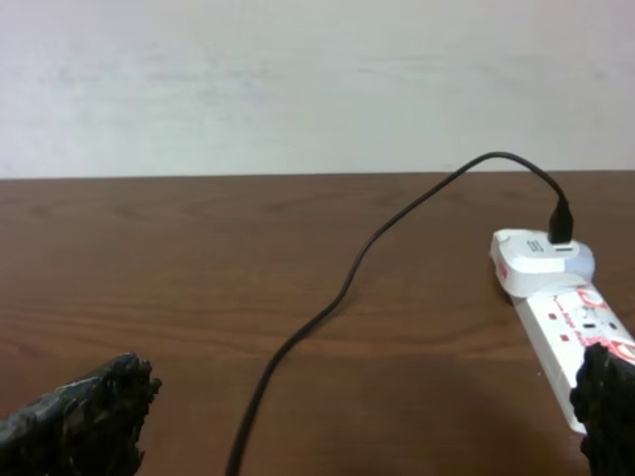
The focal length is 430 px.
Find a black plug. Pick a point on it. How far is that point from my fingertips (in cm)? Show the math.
Where the fingertips would meet: pixel (352, 393), depth ~ 9.5 cm
Black plug: pixel (561, 222), depth ~ 33.4 cm
Ahead = object depth - fingertip depth = 33.4 - 9.5 = 23.9 cm
Right of the fingertips ~ 16.3 cm
Down from the fingertips ~ -4.5 cm
Total distance = sqrt(ahead**2 + right**2 + down**2) = sqrt(23.9**2 + 16.3**2 + (-4.5)**2) = 29.3 cm
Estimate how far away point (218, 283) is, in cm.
41.5
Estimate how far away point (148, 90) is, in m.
0.575
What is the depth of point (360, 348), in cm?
33.4
